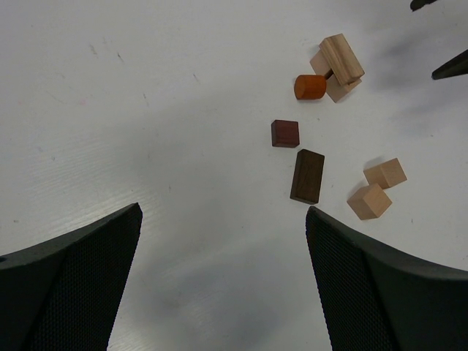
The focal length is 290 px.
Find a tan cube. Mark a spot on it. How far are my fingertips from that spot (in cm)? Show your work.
Where the fingertips would meet: pixel (221, 211), depth ≈ 14.9 cm
Tan cube: pixel (369, 201), depth ≈ 32.6 cm
Forward = object depth − fingertip depth = 32.6 − 14.9 = 17.7 cm
Right of the fingertips ≈ 16.3 cm
Down from the fingertips ≈ 1.0 cm
Straight-line distance = √(forward² + right² + down²) = √(17.7² + 16.3² + 1.0²) = 24.1 cm
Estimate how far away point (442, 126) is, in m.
0.42
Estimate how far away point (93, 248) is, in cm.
10.1
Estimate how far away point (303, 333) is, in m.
0.30
